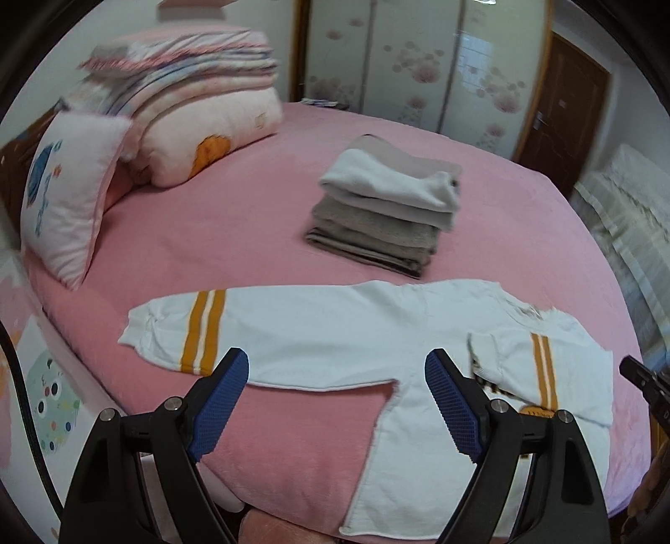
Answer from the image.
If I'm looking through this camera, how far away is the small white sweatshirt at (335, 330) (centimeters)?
Its depth is about 33.9 cm.
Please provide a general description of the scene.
The photograph shows a bedroom in which a white long-sleeved top with yellow-orange stripes is spread out on a pink bed, with one sleeve folded over its body. A stack of grey and white folded fabric items lies behind it, and folded bedding and a pillow are placed at the left. Two black gripper devices with blue pads are visible in the foreground, while a cabinet with floral panels and a brown door stand in the background.
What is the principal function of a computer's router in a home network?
A router directs data between the devices on the home network and the internet.
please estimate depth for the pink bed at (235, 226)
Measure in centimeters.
Maybe 48.5 cm.
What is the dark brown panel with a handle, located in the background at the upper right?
A door
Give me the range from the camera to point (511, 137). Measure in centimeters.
Maybe 152.1 cm.
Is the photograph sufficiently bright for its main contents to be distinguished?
Yes, the scene is lit well enough for its main contents to be seen clearly.
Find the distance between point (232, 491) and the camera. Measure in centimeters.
19.6 cm, roughly.
